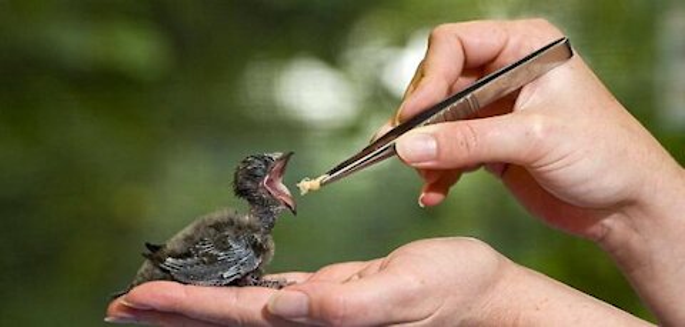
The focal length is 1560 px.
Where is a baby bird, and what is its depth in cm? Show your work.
Position in the image: (227, 234)
Opposite edges: (116, 294), (291, 154)
Size in the image = sqrt((291 - 116)**2 + (294 - 154)**2) = 224 px
Real size ~ 9.8 cm
Depth = focal length * real size / size in the image = 1560 * 9.8 / 224 = 68.3 cm
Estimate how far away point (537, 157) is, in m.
0.682
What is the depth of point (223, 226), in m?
0.685
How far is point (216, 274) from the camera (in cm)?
66.7
